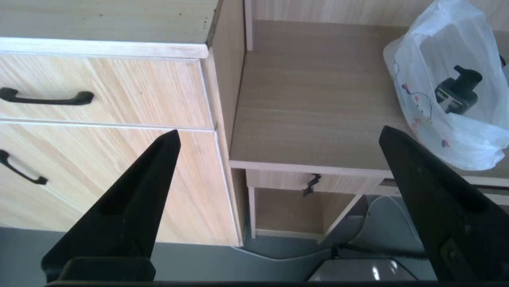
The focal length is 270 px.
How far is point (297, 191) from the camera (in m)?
1.115
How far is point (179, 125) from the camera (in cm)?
40.2
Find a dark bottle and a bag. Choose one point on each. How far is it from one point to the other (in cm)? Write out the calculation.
Dark bottle: pixel (456, 96), depth ≈ 46.9 cm
Bag: pixel (448, 42), depth ≈ 60.3 cm
Gap in the image plane ≈ 17.3 cm
Depth gap = 60.3 - 46.9 = 13.4 cm
Straight-line distance = sqrt(gap in the image plane^2 + depth gap^2) = sqrt(17.3^2 + 13.4^2) = 21.9 cm
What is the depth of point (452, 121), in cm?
43.8
